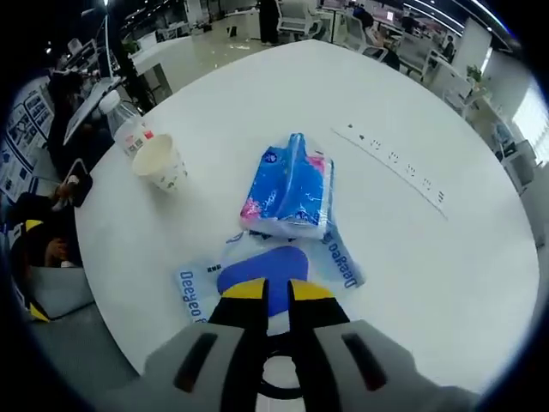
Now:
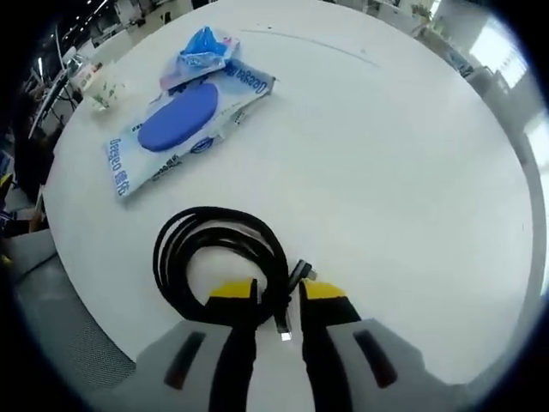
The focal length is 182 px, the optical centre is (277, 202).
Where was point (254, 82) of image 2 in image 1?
[345, 272]
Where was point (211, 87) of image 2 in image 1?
[303, 260]
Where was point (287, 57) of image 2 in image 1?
[377, 210]
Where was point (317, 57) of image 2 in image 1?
[403, 212]
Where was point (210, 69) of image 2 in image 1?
[305, 232]
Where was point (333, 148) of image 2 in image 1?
hidden
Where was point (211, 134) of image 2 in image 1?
hidden
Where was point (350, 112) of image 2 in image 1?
[407, 298]
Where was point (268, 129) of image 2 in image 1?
hidden
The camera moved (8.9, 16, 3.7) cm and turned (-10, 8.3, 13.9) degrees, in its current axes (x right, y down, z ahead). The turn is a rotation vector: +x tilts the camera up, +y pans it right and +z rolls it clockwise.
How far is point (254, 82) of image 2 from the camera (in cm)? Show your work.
In image 1: (345, 272)
Lens distortion: too large to triangulate
Depth by eye ≈ 16.8 cm
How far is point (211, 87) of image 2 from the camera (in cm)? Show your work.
In image 1: (303, 260)
Lens distortion: too large to triangulate
Depth by eye ≈ 17.2 cm
